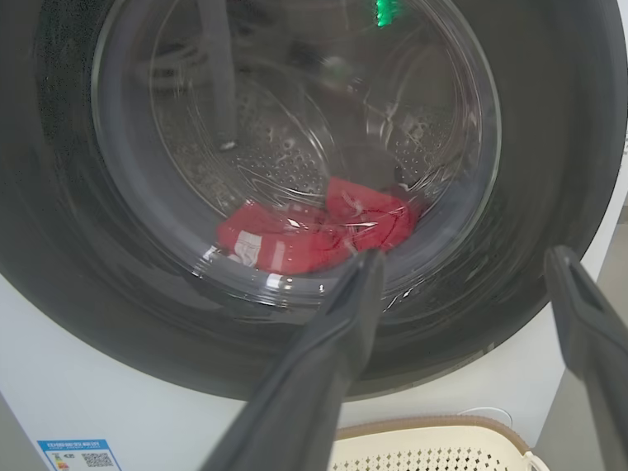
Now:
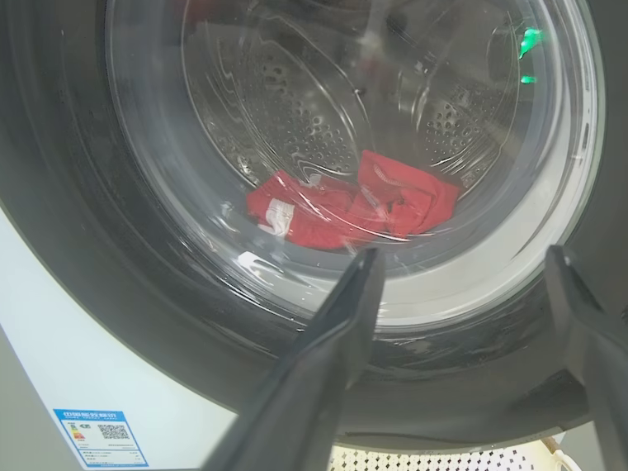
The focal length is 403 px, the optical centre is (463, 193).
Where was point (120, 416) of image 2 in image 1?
[103, 444]
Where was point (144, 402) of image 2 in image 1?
[126, 428]
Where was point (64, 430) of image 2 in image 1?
[49, 461]
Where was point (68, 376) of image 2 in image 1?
[51, 407]
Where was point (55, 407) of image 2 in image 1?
[39, 439]
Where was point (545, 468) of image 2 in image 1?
[517, 469]
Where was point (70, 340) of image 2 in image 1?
[52, 372]
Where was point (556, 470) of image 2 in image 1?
out of view
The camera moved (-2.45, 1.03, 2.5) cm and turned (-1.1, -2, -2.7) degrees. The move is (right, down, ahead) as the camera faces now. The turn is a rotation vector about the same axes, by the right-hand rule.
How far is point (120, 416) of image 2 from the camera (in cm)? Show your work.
Same point in image 1: (103, 444)
Lens distortion: too large to triangulate
Estimated depth ≈ 37.4 cm
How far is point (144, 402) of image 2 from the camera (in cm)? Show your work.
Same point in image 1: (126, 428)
Lens distortion: too large to triangulate
Estimated depth ≈ 37.1 cm
